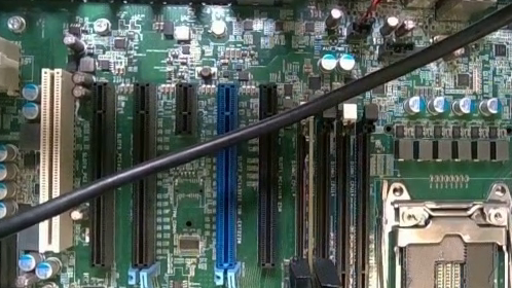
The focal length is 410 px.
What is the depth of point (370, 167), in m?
0.210
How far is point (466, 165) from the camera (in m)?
0.213
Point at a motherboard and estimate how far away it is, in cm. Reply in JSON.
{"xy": [189, 37], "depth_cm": 20.5}
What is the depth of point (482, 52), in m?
0.215
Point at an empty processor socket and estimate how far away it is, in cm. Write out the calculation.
Pixel: (451, 263)
Opposite edges: (396, 253), (506, 258)
Apparent size = √((506 − 396)² + (258 − 253)²) = 110 px
True size ≈ 6.0 cm
Depth = focal length × true size / apparent size = 410 × 6.0 / 110 = 22.4 cm
